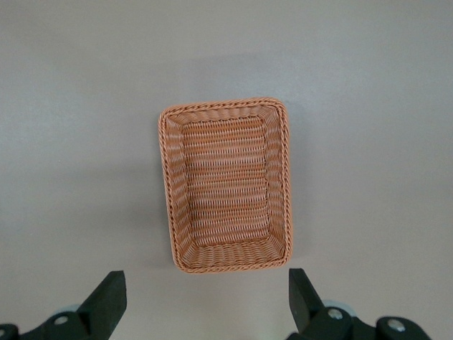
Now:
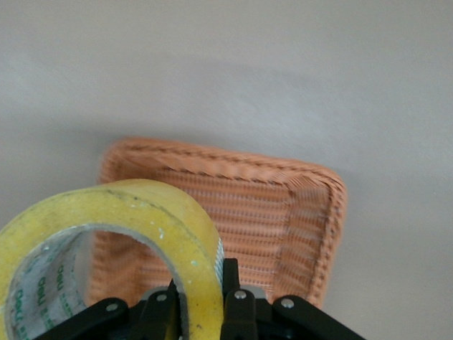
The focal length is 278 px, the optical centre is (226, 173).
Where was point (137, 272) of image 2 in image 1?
[187, 187]
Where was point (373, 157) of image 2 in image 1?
[306, 89]
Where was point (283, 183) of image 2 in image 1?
[256, 116]
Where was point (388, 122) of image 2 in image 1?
[310, 67]
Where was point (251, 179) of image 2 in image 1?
[238, 117]
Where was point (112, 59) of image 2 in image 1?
[148, 70]
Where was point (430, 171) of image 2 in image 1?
[343, 89]
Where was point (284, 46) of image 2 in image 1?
[239, 39]
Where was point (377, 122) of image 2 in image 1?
[303, 68]
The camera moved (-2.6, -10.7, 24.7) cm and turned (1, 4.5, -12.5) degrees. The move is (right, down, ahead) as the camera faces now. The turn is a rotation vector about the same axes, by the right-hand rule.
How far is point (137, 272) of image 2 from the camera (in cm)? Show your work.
In image 1: (187, 187)
Lens distortion: small
Without the rotation = (187, 187) rotated by (-1, -4.5, 12.5) degrees = (162, 181)
Disparity in y = 181 - 272 = -91 px
Pixels from centre = 181 - 173 = 8 px
Depth = (focal length · move down - pixels from centre · move ahead) / disparity = (278 · (-10.7) - 8 · 24.7) / (-91) = (-2974.6 - 197.6) / (-91) = -3172.2 / (-91) = 34.9 cm
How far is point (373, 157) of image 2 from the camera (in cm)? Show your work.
In image 1: (306, 89)
Lens distortion: small
Without the rotation = (306, 89) rotated by (-1, -4.5, 12.5) degrees = (298, 112)
Disparity in x = 298 - 373 = -75 px
Pixels from centre = 298 - 226 = 72 px
Depth = (focal length · move right - pixels from centre · move ahead) / disparity = (278 · (-2.6) - 72 · 24.7) / (-75) = (-722.8 - 1778.4) / (-75) = -2501.2 / (-75) = 33.3 cm
